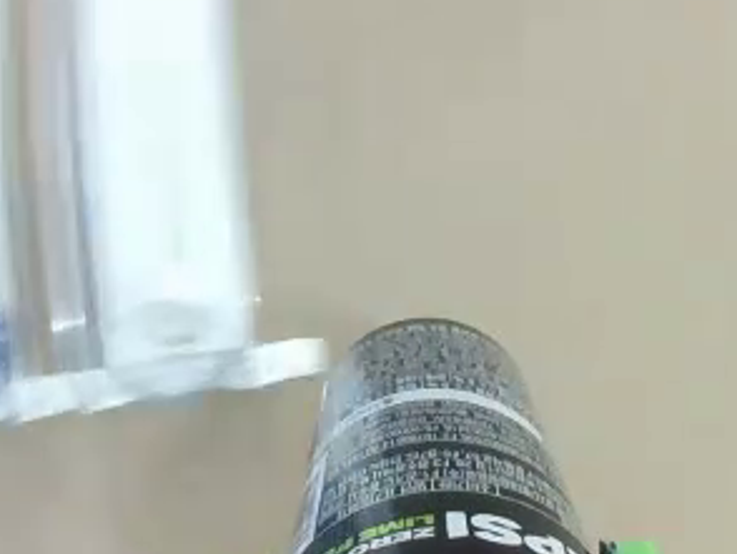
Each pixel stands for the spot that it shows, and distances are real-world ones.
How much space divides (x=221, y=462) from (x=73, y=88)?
0.200 metres

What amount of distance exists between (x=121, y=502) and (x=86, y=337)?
3.24 inches

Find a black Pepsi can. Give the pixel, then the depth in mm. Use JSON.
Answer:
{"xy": [429, 480], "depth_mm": 134}

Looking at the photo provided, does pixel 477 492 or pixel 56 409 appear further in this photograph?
pixel 56 409

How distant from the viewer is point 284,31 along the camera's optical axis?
0.450 metres

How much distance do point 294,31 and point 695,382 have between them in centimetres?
28.0

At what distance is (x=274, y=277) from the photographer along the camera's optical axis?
17.29 inches

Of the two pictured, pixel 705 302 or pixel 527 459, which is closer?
pixel 527 459

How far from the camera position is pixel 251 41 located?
1.469 ft

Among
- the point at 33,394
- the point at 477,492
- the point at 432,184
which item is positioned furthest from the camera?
the point at 432,184

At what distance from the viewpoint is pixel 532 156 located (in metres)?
0.460

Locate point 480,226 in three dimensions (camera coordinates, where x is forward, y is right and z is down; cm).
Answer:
(45.4, 5.6, -2.6)

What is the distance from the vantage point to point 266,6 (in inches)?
17.73

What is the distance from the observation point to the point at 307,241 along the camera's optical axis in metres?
0.443

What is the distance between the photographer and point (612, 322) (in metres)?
0.459

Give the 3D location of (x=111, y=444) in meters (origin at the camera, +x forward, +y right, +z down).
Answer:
(0.424, -0.126, 0.080)

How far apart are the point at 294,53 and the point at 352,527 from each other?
359 mm

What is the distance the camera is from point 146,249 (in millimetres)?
427
